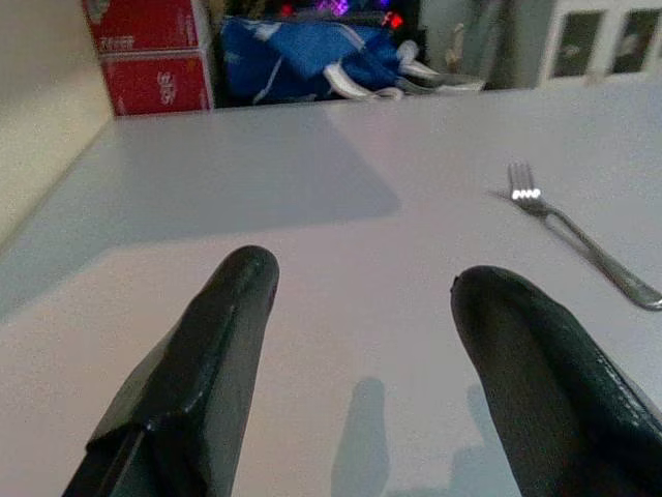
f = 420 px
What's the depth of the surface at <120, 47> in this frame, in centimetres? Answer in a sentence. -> The camera sees the surface at <120, 47> at a depth of 64.9 cm.
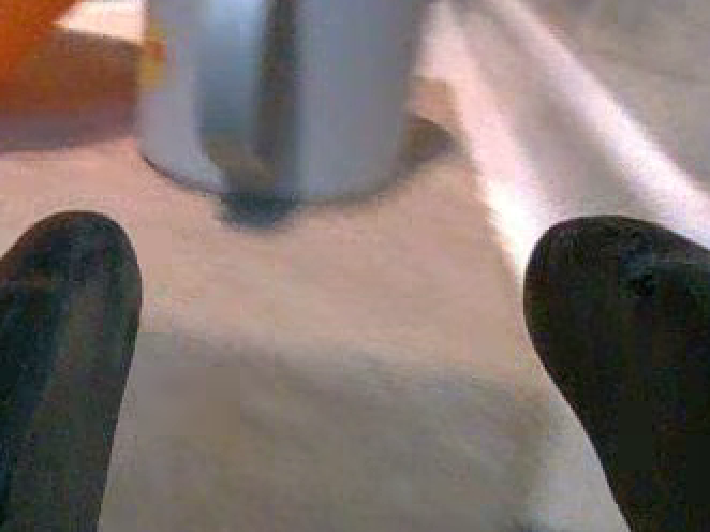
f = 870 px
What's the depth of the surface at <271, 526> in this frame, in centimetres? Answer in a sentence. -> The camera sees the surface at <271, 526> at a depth of 18.5 cm.
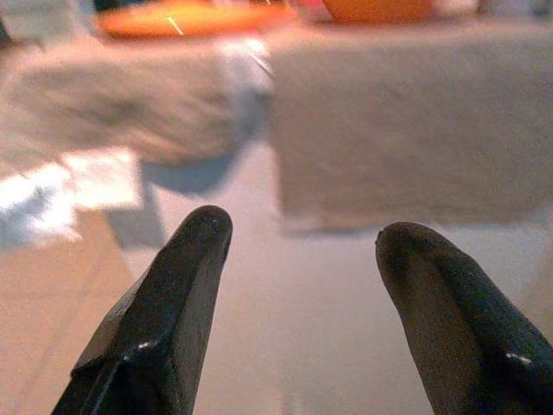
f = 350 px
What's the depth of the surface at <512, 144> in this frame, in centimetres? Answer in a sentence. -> The camera sees the surface at <512, 144> at a depth of 35.2 cm.
